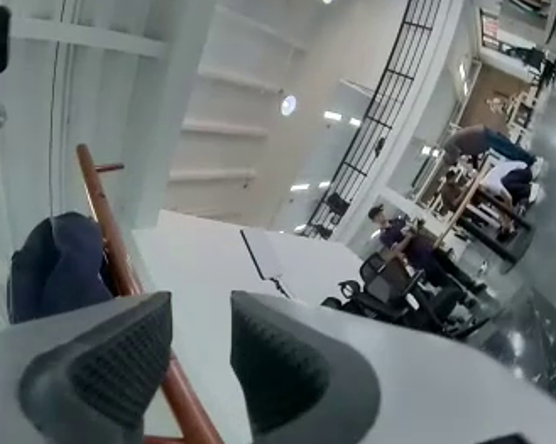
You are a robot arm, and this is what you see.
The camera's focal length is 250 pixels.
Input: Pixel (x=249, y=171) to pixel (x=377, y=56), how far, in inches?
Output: Somewhere around 194.6 in.
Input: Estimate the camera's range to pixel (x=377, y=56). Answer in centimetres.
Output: Around 589.9 cm.
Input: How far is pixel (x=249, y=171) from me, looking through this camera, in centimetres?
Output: Its depth is about 808.8 cm.
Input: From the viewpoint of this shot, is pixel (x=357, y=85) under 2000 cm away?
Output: yes
